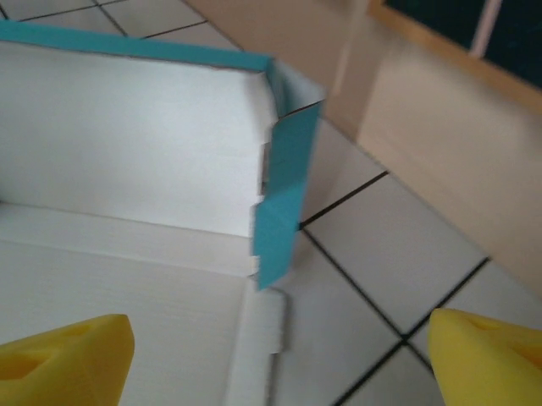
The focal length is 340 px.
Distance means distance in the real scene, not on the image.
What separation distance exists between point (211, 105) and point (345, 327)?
151mm

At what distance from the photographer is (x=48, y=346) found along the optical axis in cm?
7.3

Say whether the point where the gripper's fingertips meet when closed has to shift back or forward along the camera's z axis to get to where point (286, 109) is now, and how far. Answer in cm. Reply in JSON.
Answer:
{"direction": "forward", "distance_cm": 3.6}

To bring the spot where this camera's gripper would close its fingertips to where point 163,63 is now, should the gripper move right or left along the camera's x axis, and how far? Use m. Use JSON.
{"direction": "left", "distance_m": 0.043}

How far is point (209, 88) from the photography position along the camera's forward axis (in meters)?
0.137

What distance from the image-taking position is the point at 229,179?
189 millimetres

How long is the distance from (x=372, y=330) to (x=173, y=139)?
0.161m

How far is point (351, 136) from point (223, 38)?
0.209 m

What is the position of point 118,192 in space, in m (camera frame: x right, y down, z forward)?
(-0.096, -0.009, 0.210)

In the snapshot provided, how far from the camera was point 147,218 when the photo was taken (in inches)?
9.17

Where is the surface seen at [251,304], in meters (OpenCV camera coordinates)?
(-0.012, 0.062, 0.209)

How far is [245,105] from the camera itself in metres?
0.143

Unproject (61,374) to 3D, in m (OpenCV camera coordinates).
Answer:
(-0.041, 0.033, 0.065)

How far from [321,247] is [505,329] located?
0.164m

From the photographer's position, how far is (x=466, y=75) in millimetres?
200

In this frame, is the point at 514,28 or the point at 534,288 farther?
the point at 534,288

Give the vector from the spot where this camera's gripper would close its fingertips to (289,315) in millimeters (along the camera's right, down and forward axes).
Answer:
(9, 33, 114)

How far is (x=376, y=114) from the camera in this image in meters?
0.268

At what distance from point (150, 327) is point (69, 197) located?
103 millimetres

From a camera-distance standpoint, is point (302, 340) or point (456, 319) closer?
point (456, 319)

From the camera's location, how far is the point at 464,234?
25.1cm

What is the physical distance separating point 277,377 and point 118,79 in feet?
0.558

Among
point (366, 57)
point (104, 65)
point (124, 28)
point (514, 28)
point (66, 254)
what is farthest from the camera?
point (124, 28)

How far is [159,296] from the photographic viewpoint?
207 millimetres

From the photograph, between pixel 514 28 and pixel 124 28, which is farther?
pixel 124 28

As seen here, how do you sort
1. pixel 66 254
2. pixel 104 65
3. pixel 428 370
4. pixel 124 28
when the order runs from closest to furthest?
pixel 104 65 → pixel 428 370 → pixel 66 254 → pixel 124 28

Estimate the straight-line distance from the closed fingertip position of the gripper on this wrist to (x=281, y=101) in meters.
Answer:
0.083
